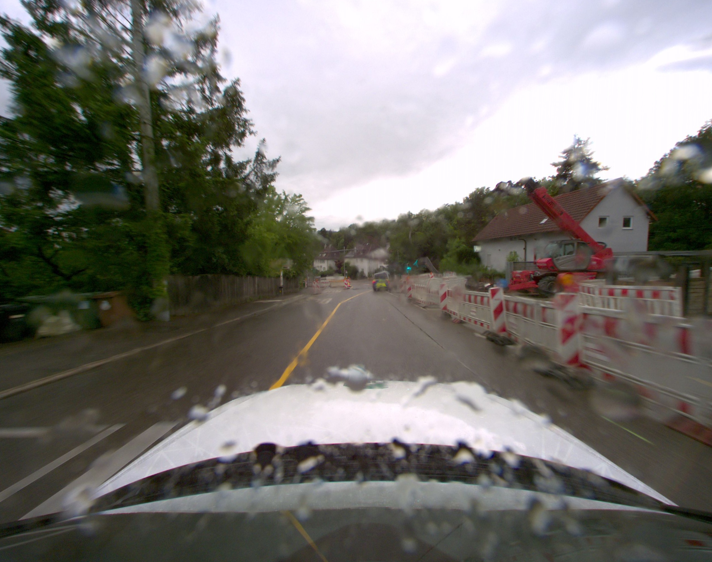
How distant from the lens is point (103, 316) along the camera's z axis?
26.9 ft

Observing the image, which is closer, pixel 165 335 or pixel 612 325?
pixel 612 325

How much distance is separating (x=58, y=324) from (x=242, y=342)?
5.42m

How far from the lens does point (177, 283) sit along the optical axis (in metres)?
10.8

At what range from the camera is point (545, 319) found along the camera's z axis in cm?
437

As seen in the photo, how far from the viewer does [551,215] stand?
15.4 metres

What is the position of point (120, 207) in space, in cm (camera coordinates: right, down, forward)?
(-815, -253, 957)

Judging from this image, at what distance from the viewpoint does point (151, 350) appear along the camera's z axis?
20.9ft

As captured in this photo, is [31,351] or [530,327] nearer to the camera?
[530,327]

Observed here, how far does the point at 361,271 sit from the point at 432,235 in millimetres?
29052

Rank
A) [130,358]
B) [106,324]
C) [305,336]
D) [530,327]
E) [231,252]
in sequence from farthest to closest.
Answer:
1. [231,252]
2. [106,324]
3. [305,336]
4. [130,358]
5. [530,327]

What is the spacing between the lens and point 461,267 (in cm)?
3104

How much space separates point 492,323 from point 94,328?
11327 millimetres

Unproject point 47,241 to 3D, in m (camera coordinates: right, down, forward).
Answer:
(-9.48, -1.21, 8.57)

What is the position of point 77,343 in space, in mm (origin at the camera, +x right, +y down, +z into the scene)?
(-6597, 1470, 6601)

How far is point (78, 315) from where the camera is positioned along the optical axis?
8358 millimetres

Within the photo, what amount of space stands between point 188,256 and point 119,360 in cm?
760

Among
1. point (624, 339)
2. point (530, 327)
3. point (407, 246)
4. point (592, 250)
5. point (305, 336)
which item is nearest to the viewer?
point (624, 339)

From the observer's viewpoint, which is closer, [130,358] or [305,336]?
[130,358]

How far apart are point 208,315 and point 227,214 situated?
429 centimetres

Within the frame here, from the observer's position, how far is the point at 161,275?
9240 mm

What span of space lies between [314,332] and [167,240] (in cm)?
551

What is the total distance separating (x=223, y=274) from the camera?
14521mm
